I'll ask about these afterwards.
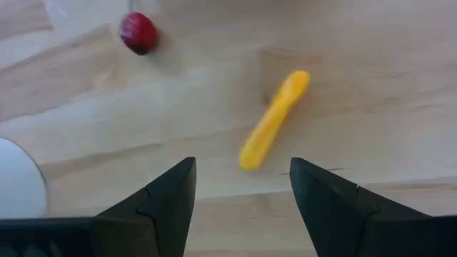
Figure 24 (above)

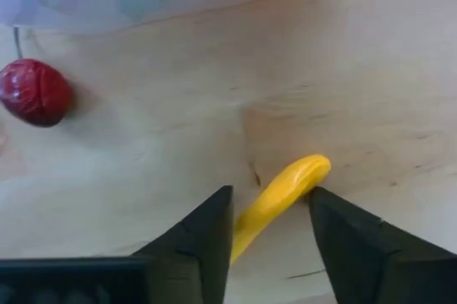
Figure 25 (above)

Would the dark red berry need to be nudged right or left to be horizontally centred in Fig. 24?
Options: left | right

right

